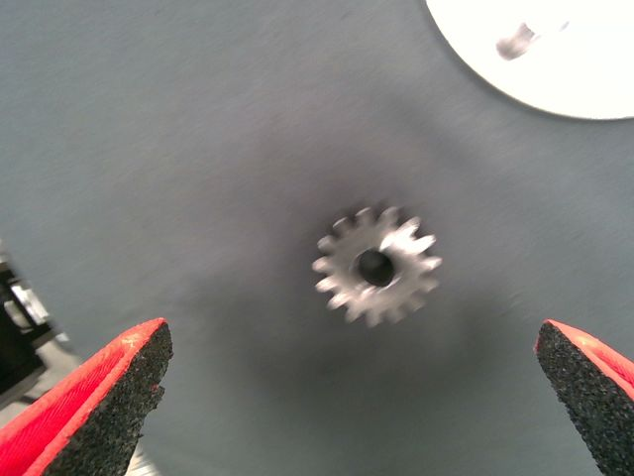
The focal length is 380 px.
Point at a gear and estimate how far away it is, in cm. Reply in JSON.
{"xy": [377, 267], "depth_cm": 14.1}
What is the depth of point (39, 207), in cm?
16.6
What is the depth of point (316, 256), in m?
0.157
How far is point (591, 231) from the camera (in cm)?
14.0
